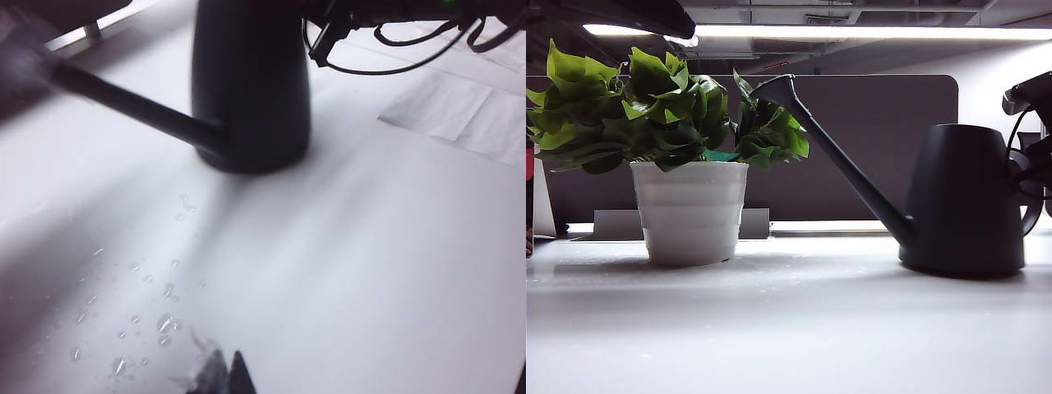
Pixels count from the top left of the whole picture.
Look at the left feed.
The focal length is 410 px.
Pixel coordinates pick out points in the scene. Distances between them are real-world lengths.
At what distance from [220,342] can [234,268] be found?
67 millimetres

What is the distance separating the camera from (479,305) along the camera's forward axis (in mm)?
335

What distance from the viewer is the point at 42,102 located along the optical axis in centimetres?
55.7

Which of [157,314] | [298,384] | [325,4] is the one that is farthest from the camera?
[325,4]

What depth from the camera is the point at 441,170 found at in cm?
44.2

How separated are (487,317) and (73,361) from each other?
322mm

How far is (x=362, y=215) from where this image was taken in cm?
40.3

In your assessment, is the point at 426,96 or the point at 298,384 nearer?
the point at 298,384

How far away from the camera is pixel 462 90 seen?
1.783 ft

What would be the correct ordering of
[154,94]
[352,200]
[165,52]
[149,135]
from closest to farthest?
[352,200] → [149,135] → [154,94] → [165,52]

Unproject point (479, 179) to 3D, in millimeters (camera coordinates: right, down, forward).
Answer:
(225, -18, 432)

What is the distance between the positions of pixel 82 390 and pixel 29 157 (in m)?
0.293

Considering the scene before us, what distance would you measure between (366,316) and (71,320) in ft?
0.781

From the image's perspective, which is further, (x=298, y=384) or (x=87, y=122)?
(x=87, y=122)

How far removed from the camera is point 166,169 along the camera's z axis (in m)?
0.459

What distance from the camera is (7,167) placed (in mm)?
471

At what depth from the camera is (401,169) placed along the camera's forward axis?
446mm

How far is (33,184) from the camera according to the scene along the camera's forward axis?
45.0 cm

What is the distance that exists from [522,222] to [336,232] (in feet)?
0.576

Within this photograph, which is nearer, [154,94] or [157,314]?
[157,314]

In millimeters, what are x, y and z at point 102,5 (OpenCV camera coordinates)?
(-251, -300, 659)

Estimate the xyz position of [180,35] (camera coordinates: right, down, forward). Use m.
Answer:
(-0.132, -0.259, 0.674)

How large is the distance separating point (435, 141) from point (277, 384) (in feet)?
1.069
